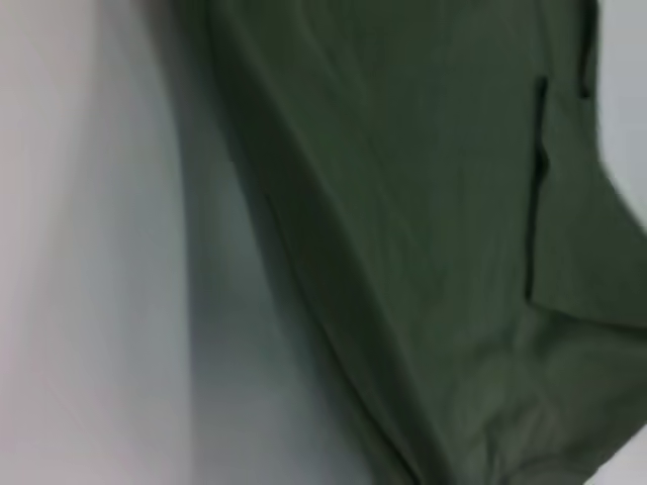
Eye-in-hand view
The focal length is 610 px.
Is the point at (x=226, y=131) further back in the scene than the point at (x=39, y=43)?
yep
Is the point at (x=207, y=15) further back in the scene than the point at (x=158, y=369)?
yep
Depth reading at the point at (x=168, y=68)?
223 mm
Could you estimate how far the point at (x=112, y=284) is from the camera?
197 mm
Estimate how far from the lens the point at (x=202, y=201) is.
226 mm
Work out how far the point at (x=112, y=284) is from the point at (x=168, y=68).
81 mm
